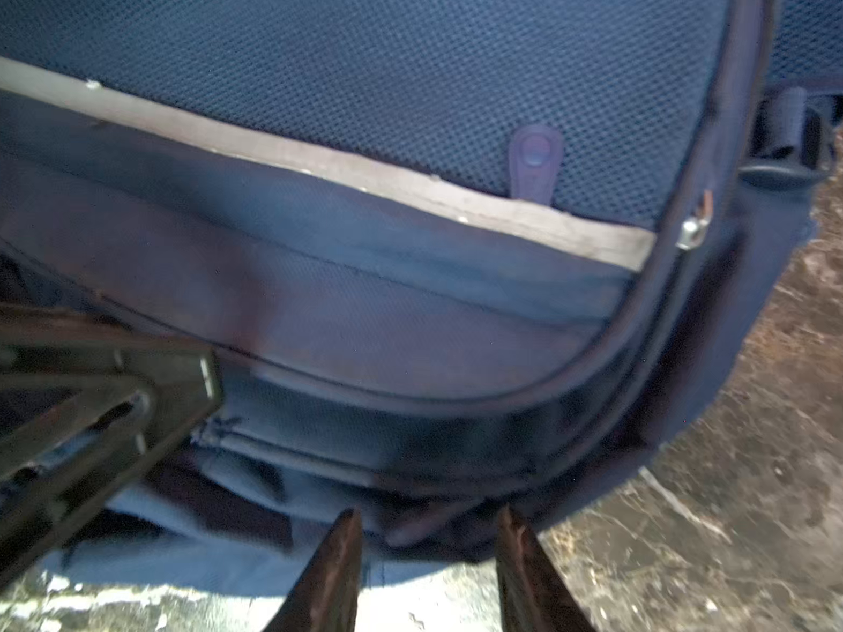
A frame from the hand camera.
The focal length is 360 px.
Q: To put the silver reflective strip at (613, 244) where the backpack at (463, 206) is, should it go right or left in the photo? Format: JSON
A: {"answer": "left"}
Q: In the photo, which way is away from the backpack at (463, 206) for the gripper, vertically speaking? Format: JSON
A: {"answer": "down"}
